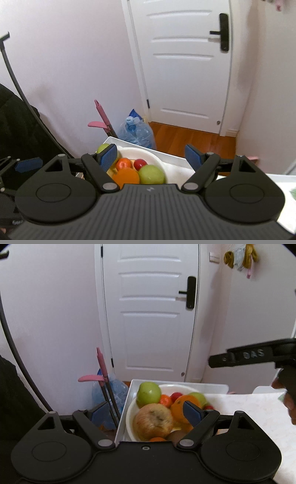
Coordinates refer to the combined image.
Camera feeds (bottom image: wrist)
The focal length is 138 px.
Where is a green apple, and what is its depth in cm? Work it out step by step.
Location: (149, 394)
Edges: (136, 396), (161, 389)
Size in pixels = √((161 − 136)² + (396 − 389)²) = 26 px
True size ≈ 5.2 cm
Depth = focal length × true size / size in pixels = 138 × 5.2 / 26 = 27.6 cm
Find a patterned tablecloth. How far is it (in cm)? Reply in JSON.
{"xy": [249, 410], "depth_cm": 30.1}
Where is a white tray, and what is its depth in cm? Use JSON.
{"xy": [212, 387], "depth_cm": 34.3}
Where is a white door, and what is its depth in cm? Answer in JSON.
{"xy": [149, 317], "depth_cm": 108.8}
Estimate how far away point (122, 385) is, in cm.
93.7
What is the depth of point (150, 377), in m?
1.470
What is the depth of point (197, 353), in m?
1.237
